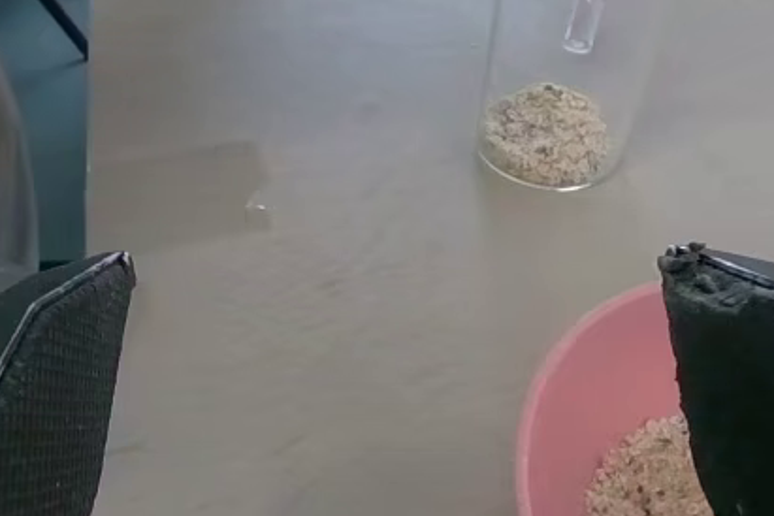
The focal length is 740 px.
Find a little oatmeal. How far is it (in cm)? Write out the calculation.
Pixel: (547, 134)
Endpoints: (481, 135), (607, 135)
Size in the image = 607 - 481 = 126 px
Real size ≈ 5.2 cm
Distance from the camera = focal length * real size / size in the image = 740 * 5.2 / 126 = 30.5 cm
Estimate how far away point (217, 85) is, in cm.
37.0
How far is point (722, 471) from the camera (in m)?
0.083
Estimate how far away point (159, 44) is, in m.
0.399
